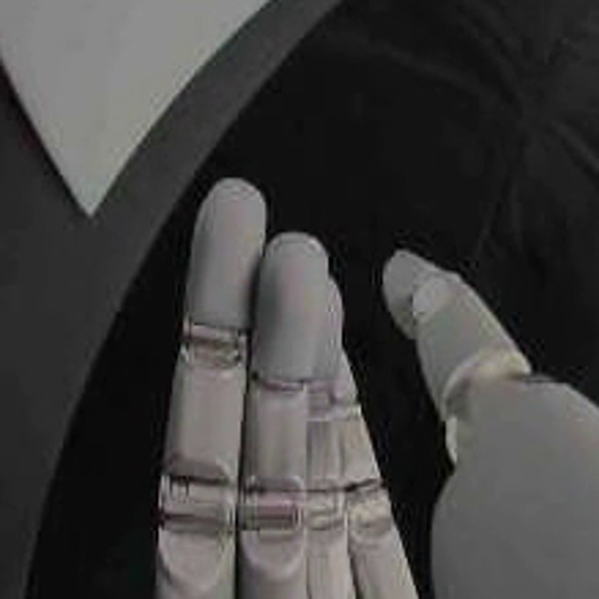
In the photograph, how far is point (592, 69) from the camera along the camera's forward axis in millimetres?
896

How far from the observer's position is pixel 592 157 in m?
0.790

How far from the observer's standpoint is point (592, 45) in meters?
0.939

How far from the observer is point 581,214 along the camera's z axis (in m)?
0.732

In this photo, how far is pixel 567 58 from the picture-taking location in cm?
87.9

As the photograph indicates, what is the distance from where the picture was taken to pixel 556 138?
777 millimetres

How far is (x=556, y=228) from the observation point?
70.7 cm
